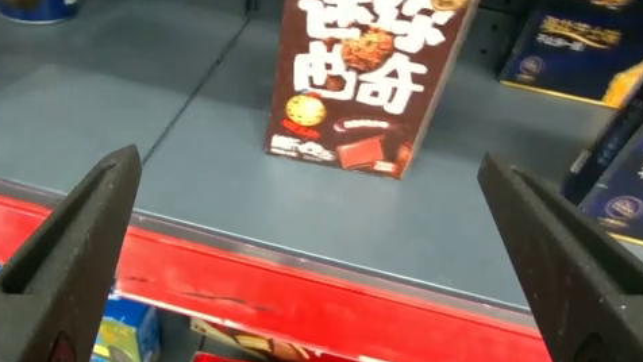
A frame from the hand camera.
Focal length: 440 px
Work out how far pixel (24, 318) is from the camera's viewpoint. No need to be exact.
7 centimetres.
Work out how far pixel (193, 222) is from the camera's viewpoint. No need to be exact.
23 centimetres.
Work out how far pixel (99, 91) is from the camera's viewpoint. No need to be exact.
30 centimetres.
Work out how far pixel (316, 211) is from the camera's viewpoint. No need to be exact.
25 centimetres.
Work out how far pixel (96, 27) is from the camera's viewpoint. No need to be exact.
37 centimetres.
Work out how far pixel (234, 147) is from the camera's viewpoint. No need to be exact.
28 centimetres.
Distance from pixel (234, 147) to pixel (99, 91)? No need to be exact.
They're about 11 centimetres apart.
